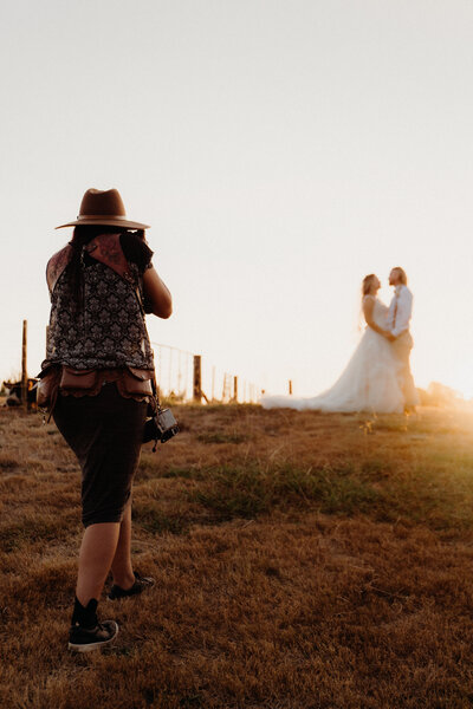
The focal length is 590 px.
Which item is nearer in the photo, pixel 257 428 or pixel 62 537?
pixel 62 537

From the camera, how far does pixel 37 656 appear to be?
2.40 metres

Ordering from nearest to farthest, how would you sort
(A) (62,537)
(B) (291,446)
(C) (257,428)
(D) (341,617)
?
(D) (341,617), (A) (62,537), (B) (291,446), (C) (257,428)

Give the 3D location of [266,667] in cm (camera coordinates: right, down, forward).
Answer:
(12, 122, 231)

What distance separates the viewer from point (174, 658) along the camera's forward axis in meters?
2.41

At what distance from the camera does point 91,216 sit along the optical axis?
101 inches

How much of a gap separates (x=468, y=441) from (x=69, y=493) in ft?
14.7

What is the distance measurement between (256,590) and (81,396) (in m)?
1.44

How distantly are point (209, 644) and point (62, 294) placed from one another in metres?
1.61

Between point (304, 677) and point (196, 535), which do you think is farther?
point (196, 535)

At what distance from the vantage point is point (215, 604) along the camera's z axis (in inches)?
115

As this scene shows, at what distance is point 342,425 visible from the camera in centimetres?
789

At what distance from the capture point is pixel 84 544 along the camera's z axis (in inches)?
96.5

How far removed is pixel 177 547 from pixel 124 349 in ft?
5.70

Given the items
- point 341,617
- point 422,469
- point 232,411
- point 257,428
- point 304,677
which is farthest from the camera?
point 232,411

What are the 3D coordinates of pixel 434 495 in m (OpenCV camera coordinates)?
(1.58, 1.12, 4.73)

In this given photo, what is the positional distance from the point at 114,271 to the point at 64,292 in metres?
0.23

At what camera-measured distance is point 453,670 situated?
90.3 inches

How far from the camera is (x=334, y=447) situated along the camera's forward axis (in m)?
6.36

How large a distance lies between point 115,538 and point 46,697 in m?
0.61

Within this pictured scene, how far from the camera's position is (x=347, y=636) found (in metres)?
2.59

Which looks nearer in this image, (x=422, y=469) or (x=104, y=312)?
(x=104, y=312)

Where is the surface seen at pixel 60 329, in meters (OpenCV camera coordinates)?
(-0.73, -0.11, 2.48)
